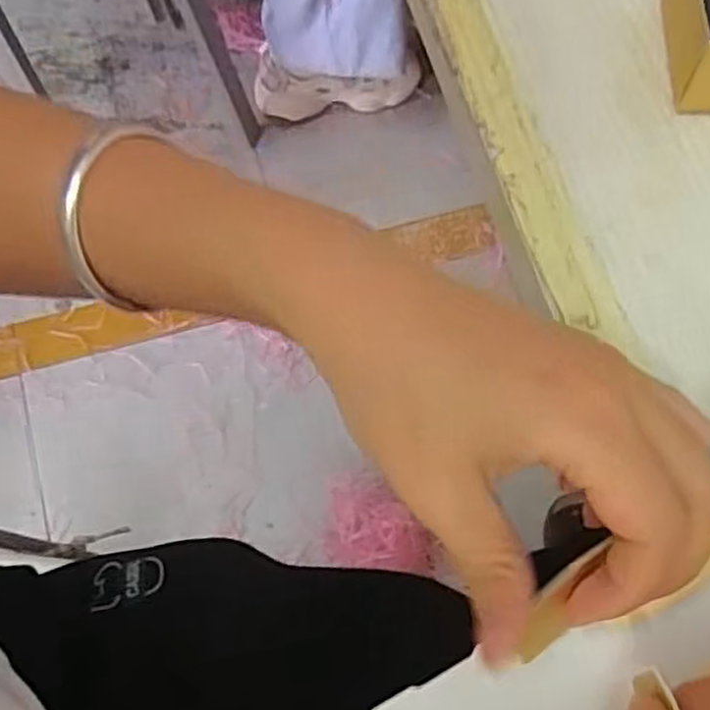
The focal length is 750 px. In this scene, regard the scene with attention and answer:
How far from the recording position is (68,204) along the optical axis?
0.810 feet

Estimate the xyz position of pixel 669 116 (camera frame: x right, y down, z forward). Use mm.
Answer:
(116, -86, 283)

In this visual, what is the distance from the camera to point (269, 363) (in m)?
1.049

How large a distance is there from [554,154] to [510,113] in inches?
0.98

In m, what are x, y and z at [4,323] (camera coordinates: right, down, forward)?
(-0.475, -0.034, 1.102)

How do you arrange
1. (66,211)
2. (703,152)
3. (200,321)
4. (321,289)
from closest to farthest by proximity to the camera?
(321,289) → (66,211) → (703,152) → (200,321)

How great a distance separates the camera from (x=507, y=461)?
183 millimetres

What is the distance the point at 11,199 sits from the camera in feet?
0.823

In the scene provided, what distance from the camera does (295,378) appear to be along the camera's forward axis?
3.419 feet

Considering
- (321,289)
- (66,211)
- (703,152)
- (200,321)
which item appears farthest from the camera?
(200,321)

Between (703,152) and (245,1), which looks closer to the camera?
(703,152)

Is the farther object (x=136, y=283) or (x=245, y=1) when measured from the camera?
(x=245, y=1)

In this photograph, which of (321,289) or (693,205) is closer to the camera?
(321,289)

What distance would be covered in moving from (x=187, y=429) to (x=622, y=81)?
0.845 m

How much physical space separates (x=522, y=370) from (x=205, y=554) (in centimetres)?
32.5

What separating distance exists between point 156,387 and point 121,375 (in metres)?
0.049

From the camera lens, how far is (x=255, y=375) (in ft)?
3.448

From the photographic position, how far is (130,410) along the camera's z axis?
1056 mm

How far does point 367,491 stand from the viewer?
95.5cm

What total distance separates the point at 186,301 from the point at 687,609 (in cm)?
18.1

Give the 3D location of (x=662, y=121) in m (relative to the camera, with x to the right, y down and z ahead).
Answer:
(0.114, -0.085, 0.283)

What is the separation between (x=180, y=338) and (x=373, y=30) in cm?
46.7

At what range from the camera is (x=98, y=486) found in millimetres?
1017
